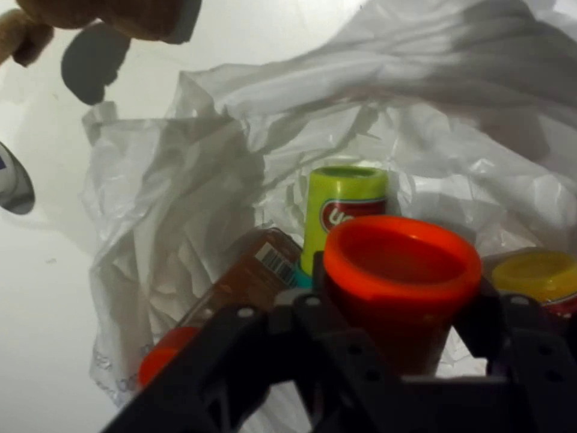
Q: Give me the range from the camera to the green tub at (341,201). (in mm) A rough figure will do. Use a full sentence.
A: Relative to the camera, the green tub at (341,201) sits at a depth of 194 millimeters.
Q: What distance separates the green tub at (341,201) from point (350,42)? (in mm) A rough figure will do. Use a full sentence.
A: The distance separating the green tub at (341,201) and point (350,42) is roughly 77 millimeters.
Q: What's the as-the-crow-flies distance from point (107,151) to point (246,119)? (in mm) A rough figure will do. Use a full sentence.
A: The estimated distance from point (246,119) to point (107,151) is 54 millimeters.
